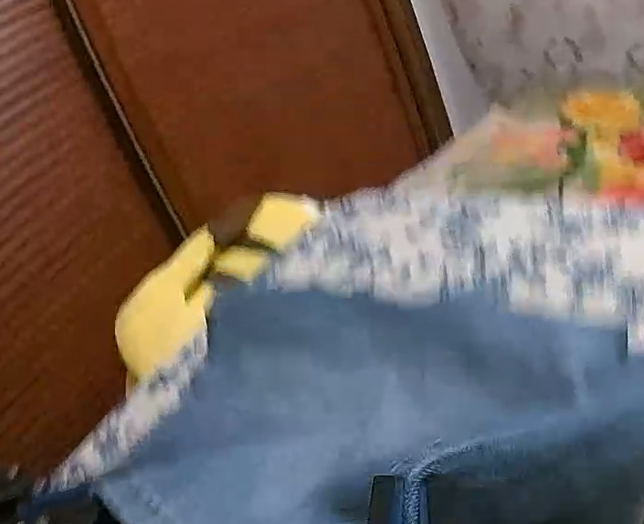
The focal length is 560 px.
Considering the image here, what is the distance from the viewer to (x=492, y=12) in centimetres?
198.2

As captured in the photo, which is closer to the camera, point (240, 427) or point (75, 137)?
point (240, 427)

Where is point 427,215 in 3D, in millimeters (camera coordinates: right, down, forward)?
(89, -40, 479)

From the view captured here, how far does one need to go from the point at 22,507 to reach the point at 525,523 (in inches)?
8.40

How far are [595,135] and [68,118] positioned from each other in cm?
102.3

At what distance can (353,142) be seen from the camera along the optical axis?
122.8cm

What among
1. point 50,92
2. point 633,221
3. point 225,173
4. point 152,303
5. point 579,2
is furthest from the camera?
point 579,2

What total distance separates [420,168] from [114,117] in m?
0.637

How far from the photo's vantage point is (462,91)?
226.3 centimetres

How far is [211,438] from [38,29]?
2.530 feet

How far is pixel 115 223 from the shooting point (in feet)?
2.931

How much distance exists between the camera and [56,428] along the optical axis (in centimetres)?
81.8

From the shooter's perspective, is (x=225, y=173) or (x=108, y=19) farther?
(x=225, y=173)

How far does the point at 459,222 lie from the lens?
0.448 metres

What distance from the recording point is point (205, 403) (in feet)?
1.093

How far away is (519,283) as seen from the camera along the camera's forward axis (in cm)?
35.1

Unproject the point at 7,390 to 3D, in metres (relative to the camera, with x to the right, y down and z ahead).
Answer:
(-0.490, 0.172, 0.764)

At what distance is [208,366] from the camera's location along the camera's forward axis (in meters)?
0.365

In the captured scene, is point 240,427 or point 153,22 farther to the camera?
point 153,22

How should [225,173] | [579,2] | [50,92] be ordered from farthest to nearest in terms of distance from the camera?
1. [579,2]
2. [225,173]
3. [50,92]

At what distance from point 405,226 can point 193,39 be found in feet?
2.144

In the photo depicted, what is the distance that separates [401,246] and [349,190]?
0.785 metres

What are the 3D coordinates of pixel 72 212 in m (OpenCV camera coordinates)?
(-0.395, -0.089, 0.840)
